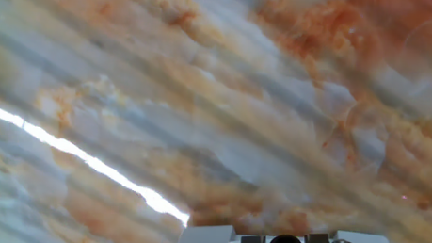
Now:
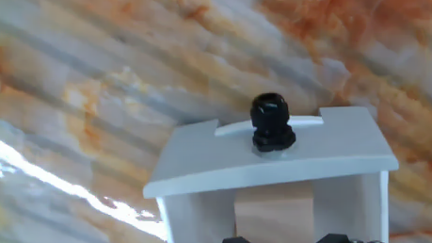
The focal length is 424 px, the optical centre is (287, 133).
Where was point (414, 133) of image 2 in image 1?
[428, 175]
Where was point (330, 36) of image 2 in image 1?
[335, 57]
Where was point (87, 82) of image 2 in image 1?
[60, 89]
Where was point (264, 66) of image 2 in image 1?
[256, 85]
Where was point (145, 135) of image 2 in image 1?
[122, 151]
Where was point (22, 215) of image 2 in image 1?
out of view
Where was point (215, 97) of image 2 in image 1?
[200, 116]
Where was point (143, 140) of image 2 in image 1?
[120, 157]
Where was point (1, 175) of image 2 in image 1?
out of view
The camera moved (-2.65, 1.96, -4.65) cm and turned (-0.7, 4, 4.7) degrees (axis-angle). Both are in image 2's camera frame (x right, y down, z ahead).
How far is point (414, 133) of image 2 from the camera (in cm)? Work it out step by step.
Same point in image 1: (428, 175)
Lens distortion: small
Corrected for the turn = (428, 175) rotated by (0.7, -4, -4.7) degrees = (398, 159)
Shift in y = 159 - 133 = 26 px
Pixels from centre = 159 - 133 = 26 px
Depth = (focal length * move down - pixels from centre * move ahead) / shift = (424 * 1.96 - 26 * (-4.65)) / 26 = (831.04 - (-120.9)) / 26 = 951.94 / 26 = 36.6 cm
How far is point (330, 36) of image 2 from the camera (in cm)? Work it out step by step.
Same point in image 1: (335, 57)
Lens distortion: small
Corrected for the turn = (335, 57) rotated by (0.7, -4, -4.7) degrees = (299, 50)
Shift in x = 299 - 330 = -31 px
Pixels from centre = 299 - 287 = 12 px
Depth = (focal length * move right - pixels from centre * move ahead) / shift = (424 * (-2.65) - 12 * (-4.65)) / (-31) = (-1123.6 - (-55.8)) / (-31) = -1067.8 / (-31) = 34.4 cm
